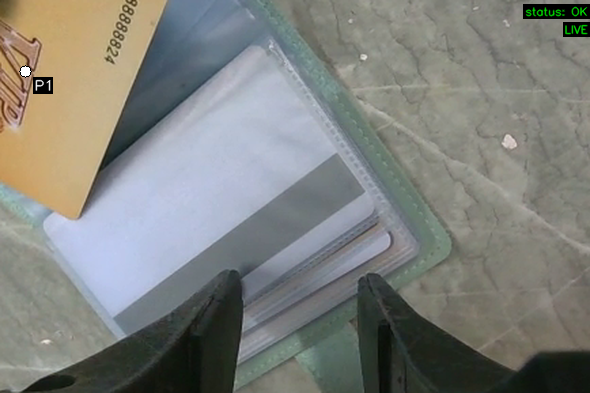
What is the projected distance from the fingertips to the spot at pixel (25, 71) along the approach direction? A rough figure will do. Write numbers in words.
twenty-five millimetres
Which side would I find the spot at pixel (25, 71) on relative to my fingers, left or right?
left
